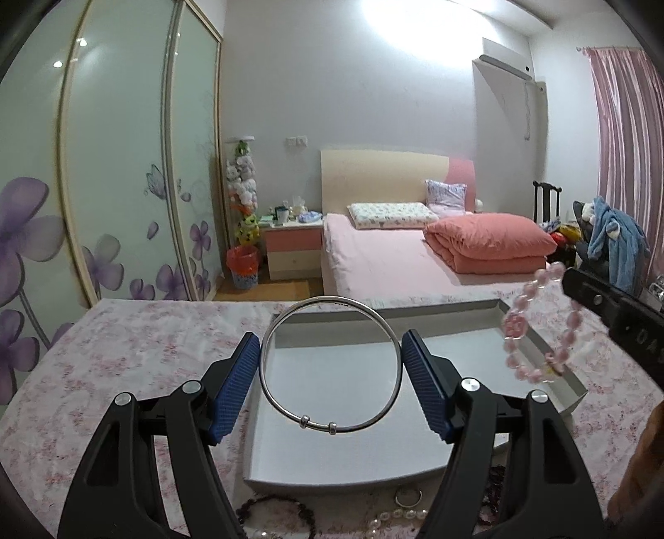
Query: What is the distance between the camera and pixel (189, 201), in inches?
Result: Around 58.0 in.
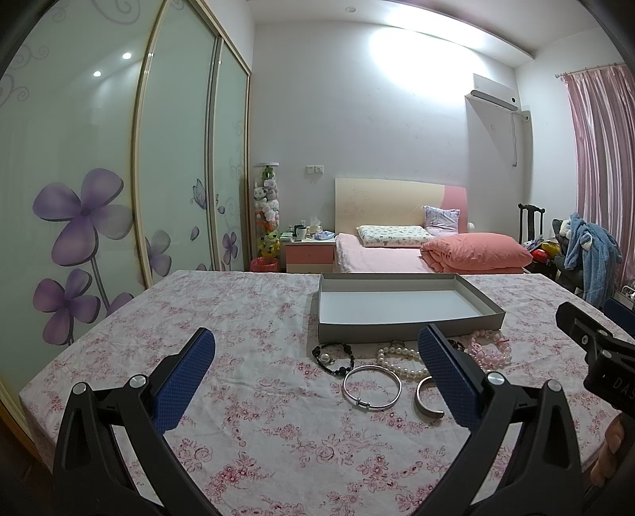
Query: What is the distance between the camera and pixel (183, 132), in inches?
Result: Around 44.9 in.
